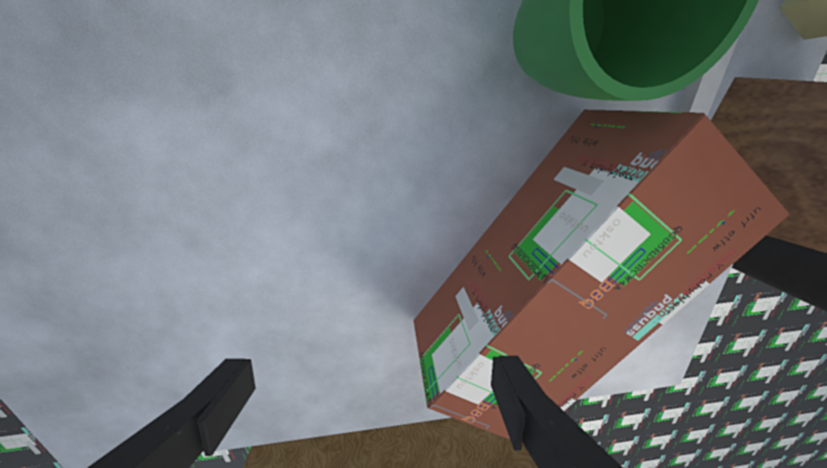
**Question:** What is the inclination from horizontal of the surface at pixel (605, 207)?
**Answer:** 90°

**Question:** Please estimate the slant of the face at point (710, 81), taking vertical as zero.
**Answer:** 90°

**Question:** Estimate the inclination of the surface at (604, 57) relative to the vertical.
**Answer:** 14°

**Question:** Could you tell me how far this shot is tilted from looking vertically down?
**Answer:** 24°

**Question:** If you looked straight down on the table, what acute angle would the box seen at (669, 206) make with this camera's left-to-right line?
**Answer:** 55°

